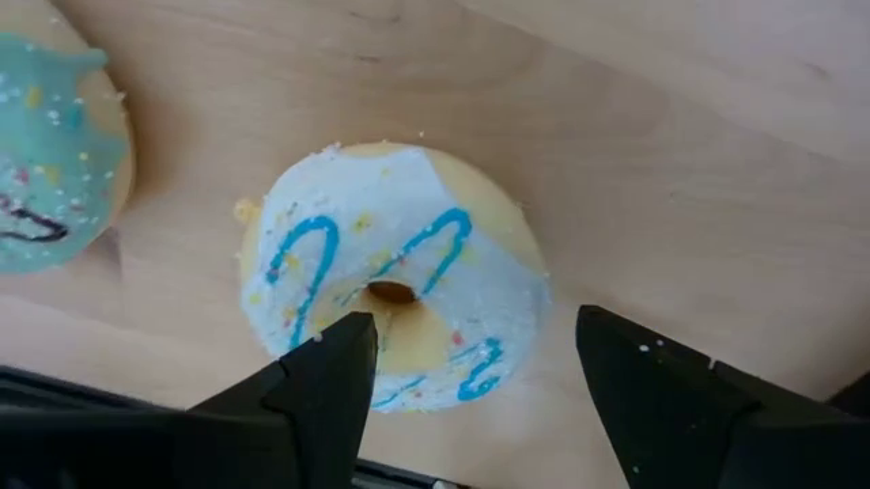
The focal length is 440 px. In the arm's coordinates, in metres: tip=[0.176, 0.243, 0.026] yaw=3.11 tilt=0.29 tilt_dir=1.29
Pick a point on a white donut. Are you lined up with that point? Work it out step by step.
White donut: pixel (382, 215)
Going straight down, the gripper lands at: (480, 315)
Gap right in the picture ≈ -0.024 m
Gap up in the picture ≈ 0.026 m
Picture right, in the arm's axes = (cos(yaw), sin(yaw)) = (cos(3.11), sin(3.11)) = (-1.000, 0.032)
Picture up, in the arm's axes = (-sin(yaw), cos(yaw)) = (-0.032, -1.000)
Move = gap right × picture right + gap up × picture up = -0.024 × (-1.000, 0.032) + 0.026 × (-0.032, -1.000) = (0.023, -0.027) m
Goal = tip + move = (0.176, 0.243) + (0.023, -0.027) = (0.199, 0.216) m
Length of the move = √(0.023² + (-0.027)²) = 0.035 m
Lined up (within 0.02 m)? 0.035 ≥ 0.02, so no
